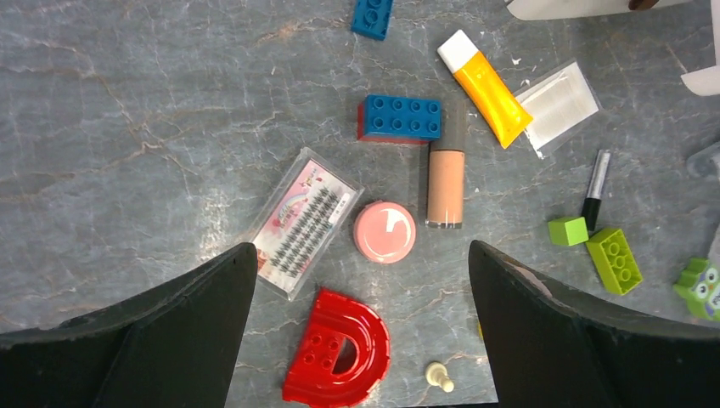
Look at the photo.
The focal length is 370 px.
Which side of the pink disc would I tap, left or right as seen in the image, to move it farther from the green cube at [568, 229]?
right
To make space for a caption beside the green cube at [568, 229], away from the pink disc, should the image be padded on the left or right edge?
right
